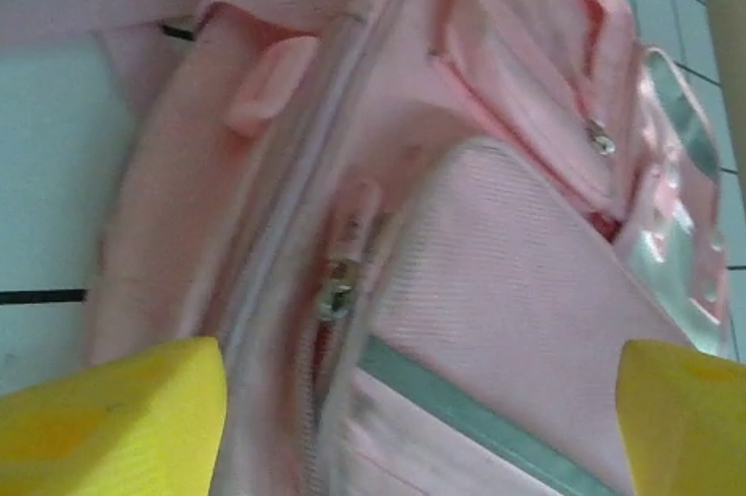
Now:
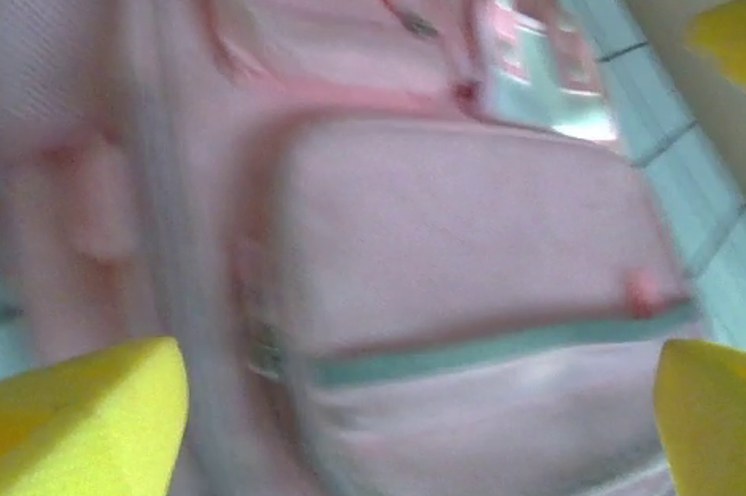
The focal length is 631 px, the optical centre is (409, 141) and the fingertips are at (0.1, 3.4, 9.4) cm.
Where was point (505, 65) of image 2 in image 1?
[649, 229]
